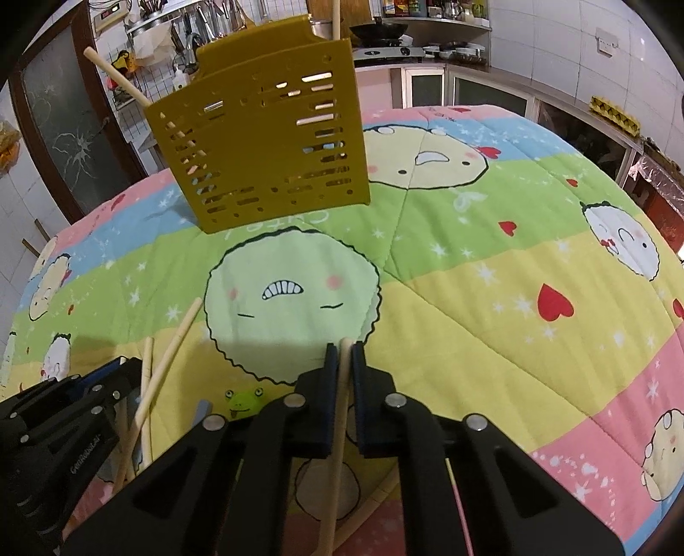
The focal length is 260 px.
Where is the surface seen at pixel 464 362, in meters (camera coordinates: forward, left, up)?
(0.115, -0.059, -0.040)

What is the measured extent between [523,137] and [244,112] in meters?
0.321

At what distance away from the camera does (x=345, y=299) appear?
14.8 cm

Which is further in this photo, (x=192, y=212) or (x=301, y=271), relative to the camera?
(x=192, y=212)

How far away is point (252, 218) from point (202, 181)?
0.053 meters

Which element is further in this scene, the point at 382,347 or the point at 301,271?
the point at 301,271

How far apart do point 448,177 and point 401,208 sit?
0.059 metres

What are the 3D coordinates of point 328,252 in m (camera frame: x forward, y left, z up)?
(0.172, 0.009, 0.019)

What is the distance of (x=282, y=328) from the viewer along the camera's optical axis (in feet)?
0.462

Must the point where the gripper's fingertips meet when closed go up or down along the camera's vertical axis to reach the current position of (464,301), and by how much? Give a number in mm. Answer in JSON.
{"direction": "up", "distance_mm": 25}

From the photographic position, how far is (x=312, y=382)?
0.090 m

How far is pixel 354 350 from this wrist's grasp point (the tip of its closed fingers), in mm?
16

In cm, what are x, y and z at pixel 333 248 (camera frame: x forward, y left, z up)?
(17.4, 0.6, 2.2)

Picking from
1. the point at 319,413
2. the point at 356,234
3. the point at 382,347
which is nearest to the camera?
the point at 319,413

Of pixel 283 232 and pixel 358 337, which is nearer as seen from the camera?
pixel 358 337

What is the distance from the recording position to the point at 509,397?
0.099m

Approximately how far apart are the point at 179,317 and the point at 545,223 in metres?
0.274

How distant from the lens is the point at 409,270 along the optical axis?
15.3cm

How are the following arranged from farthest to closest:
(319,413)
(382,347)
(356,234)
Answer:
(356,234) → (382,347) → (319,413)

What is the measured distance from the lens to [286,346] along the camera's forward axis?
13.4cm

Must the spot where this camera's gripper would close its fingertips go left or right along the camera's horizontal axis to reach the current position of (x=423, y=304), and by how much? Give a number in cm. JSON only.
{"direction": "right", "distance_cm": 4.3}

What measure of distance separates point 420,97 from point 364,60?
0.379 m

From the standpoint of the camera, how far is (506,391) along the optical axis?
101 millimetres

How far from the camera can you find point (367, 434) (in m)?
0.066

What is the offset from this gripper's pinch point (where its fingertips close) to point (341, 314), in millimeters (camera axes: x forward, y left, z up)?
(13, 2, 18)

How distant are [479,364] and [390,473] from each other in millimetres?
67

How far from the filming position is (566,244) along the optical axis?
0.455 ft
